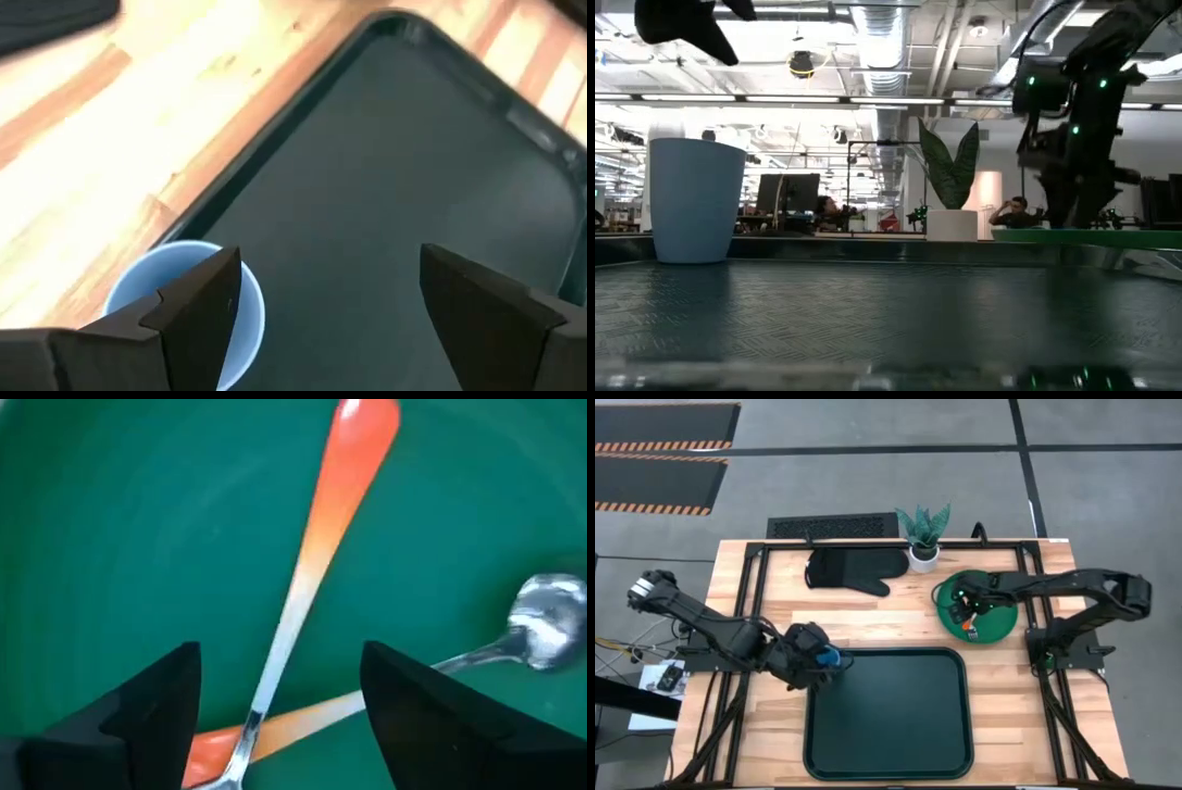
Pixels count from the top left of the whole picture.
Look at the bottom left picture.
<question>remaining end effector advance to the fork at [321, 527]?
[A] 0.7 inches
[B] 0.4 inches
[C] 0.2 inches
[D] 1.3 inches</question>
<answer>D</answer>
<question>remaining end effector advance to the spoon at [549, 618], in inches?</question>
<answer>0.5 inches.</answer>
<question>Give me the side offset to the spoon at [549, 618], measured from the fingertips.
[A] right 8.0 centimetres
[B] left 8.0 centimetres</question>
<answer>A</answer>
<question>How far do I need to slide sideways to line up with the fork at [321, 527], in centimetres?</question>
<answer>Right 1.3 centimetres.</answer>
